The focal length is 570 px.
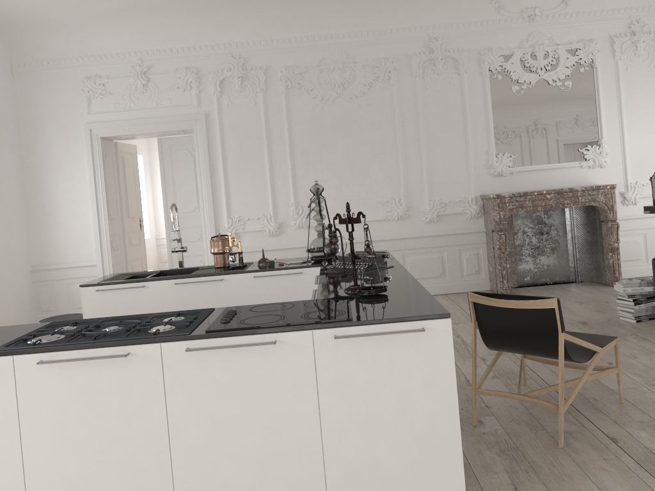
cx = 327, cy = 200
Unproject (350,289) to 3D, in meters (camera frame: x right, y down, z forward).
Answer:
(0.12, 0.48, 3.04)

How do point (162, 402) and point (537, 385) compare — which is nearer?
point (162, 402)

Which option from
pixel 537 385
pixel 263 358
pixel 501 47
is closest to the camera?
pixel 263 358

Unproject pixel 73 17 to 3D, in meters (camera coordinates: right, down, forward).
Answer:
(-3.07, -2.21, 6.82)

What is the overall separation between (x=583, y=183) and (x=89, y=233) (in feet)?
21.0

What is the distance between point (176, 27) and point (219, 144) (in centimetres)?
157

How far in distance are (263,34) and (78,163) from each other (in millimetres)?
2915

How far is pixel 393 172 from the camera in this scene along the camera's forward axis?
730 centimetres

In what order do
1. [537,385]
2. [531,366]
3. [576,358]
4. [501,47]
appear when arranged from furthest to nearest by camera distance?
[501,47], [531,366], [537,385], [576,358]

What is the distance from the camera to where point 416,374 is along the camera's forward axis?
7.68 ft

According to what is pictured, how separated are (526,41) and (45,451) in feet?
22.6

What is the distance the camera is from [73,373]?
2.35 metres

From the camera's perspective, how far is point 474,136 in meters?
7.29

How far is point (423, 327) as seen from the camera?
2337 mm

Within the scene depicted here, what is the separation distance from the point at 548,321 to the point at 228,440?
1796 millimetres

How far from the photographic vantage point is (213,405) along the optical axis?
2.35m

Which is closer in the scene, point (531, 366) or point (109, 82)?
point (531, 366)

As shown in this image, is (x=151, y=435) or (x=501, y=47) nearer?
(x=151, y=435)

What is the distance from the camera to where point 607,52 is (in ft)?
23.8

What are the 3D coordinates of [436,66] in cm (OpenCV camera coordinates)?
(140, -172, 725)

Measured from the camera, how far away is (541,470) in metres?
2.74

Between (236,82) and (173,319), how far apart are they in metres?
5.03

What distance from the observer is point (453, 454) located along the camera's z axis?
234 cm
